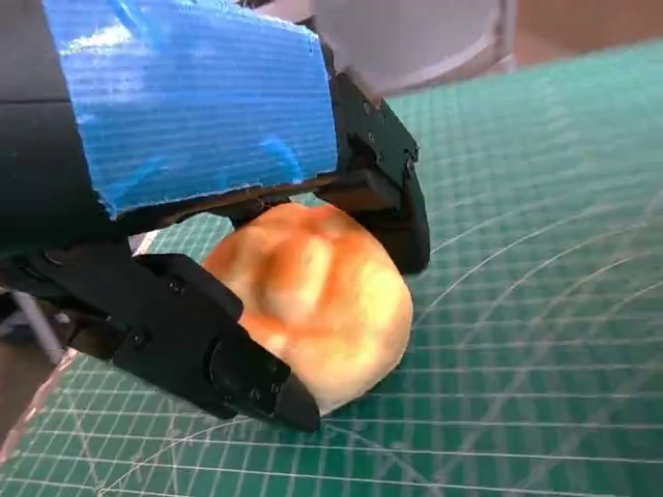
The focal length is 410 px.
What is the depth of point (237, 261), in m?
0.137
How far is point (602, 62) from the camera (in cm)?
26.9
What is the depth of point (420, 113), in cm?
29.3
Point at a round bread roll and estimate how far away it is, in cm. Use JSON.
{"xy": [312, 300], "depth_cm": 13.2}
